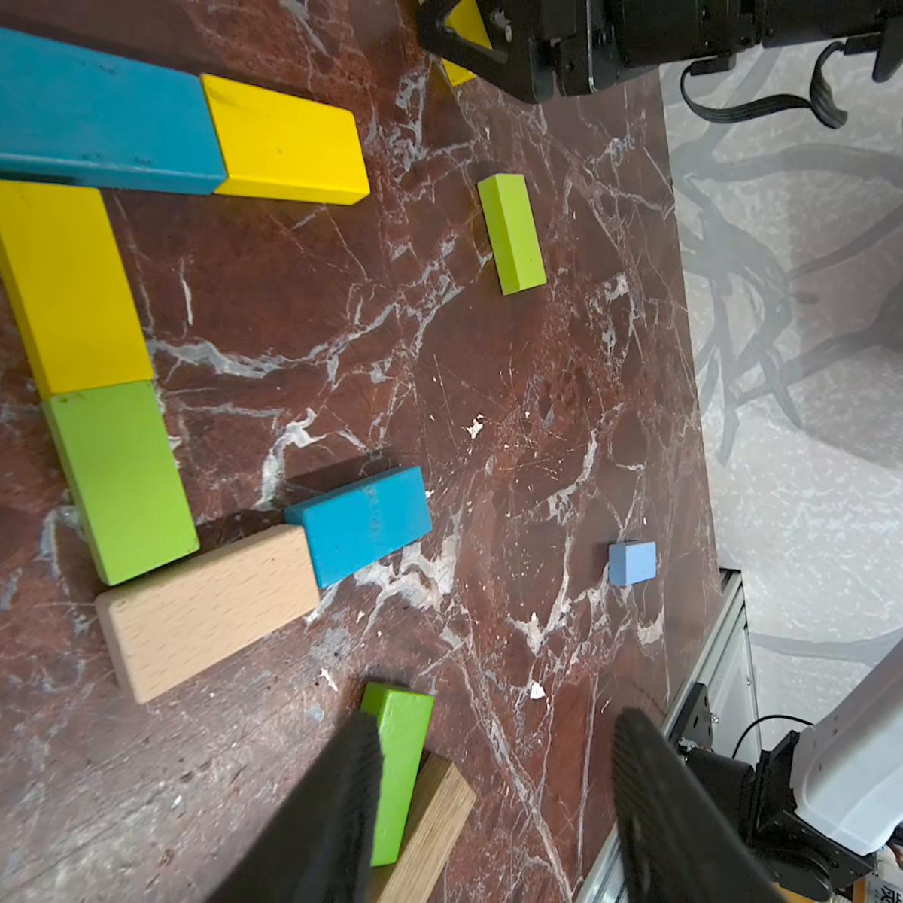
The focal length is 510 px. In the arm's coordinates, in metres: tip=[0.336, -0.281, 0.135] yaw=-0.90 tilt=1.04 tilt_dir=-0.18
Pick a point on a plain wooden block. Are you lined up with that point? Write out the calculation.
Plain wooden block: pixel (192, 612)
Going straight down, the gripper lands at: (231, 650)
Offset right in the image ≈ -0.012 m
Offset up in the image ≈ 0.012 m
Image right, in the arm's axes = (cos(yaw), sin(yaw)) = (cos(-0.90), sin(-0.90)) = (0.622, -0.783)
Image up, in the arm's axes = (-sin(yaw), cos(yaw)) = (0.783, 0.622)
Move = offset right · image right + offset up · image up = -0.012 · (0.622, -0.783) + 0.012 · (0.783, 0.622) = (0.002, 0.017) m
Target = tip + move = (0.336, -0.281) + (0.002, 0.017) = (0.338, -0.264) m
Distance to move = √(0.002² + 0.017²) = 0.017 m
Lined up (within 0.02 m)? 0.017 < 0.02, so yes
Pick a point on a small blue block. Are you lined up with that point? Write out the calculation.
Small blue block: pixel (367, 518)
Going straight down, the gripper lands at: (231, 650)
Offset right in the image ≈ 0.050 m
Offset up in the image ≈ 0.039 m
Image right, in the arm's axes = (cos(yaw), sin(yaw)) = (cos(-0.90), sin(-0.90)) = (0.622, -0.783)
Image up, in the arm's axes = (-sin(yaw), cos(yaw)) = (0.783, 0.622)
Move = offset right · image right + offset up · image up = 0.050 · (0.622, -0.783) + 0.039 · (0.783, 0.622) = (0.062, -0.015) m
Target = tip + move = (0.336, -0.281) + (0.062, -0.015) = (0.398, -0.296) m
Distance to move = √(0.062² + (-0.015)²) = 0.064 m
Lined up (within 0.02 m)? 0.064 ≥ 0.02, so no
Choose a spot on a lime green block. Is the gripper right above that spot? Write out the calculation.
Lime green block: pixel (402, 709)
Going straight down, the gripper lands at: (231, 650)
Offset right in the image ≈ 0.073 m
Offset up in the image ≈ -0.036 m
Image right, in the arm's axes = (cos(yaw), sin(yaw)) = (cos(-0.90), sin(-0.90)) = (0.622, -0.783)
Image up, in the arm's axes = (-sin(yaw), cos(yaw)) = (0.783, 0.622)
Move = offset right · image right + offset up · image up = 0.073 · (0.622, -0.783) + (-0.036) · (0.783, 0.622) = (0.017, -0.080) m
Target = tip + move = (0.336, -0.281) + (0.017, -0.080) = (0.353, -0.361) m
Distance to move = √(0.017² + (-0.080)²) = 0.082 m
Lined up (within 0.02 m)? 0.082 ≥ 0.02, so no
